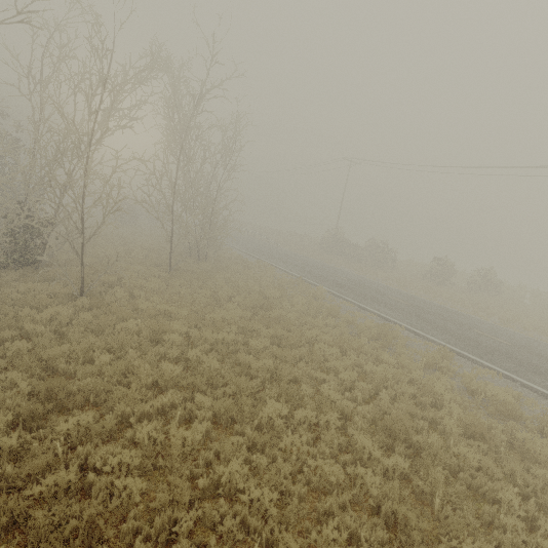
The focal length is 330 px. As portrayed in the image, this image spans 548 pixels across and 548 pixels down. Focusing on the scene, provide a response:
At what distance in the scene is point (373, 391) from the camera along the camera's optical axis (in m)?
9.30

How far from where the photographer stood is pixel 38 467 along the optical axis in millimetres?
5307

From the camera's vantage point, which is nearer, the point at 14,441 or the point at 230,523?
the point at 230,523

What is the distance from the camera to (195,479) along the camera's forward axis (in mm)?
5974

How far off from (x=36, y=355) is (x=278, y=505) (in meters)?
7.14

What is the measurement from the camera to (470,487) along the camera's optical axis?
6475 mm

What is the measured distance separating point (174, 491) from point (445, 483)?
5.32 meters

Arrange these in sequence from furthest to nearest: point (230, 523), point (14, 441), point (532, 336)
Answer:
point (532, 336) → point (14, 441) → point (230, 523)

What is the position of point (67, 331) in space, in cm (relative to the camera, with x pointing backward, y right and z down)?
(-1018, -612, 171)

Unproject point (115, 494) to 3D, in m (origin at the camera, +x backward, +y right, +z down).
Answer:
(-5.22, -2.38, 3.33)

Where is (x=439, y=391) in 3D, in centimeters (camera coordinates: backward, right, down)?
(-936, 482, 340)

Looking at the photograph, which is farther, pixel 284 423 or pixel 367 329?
pixel 367 329

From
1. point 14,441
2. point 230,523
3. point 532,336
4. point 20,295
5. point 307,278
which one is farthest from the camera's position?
point 307,278

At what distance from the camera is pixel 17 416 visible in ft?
22.5

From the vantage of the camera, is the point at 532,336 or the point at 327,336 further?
the point at 532,336

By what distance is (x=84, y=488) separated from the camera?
543 centimetres

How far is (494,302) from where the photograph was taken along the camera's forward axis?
24746 millimetres

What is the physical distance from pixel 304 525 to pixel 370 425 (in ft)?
11.3

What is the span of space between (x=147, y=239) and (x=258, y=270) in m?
11.7

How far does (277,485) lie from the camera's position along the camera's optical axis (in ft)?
18.3
